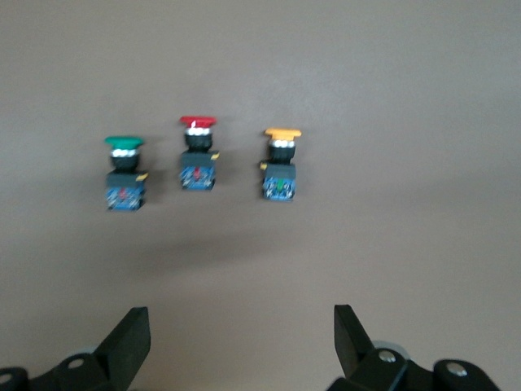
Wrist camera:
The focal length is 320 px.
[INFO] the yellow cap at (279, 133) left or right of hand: Right.
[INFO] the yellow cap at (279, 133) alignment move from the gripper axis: Right by 3.1 cm, then up by 10.6 cm.
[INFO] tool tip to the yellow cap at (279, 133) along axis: 18.5 cm.
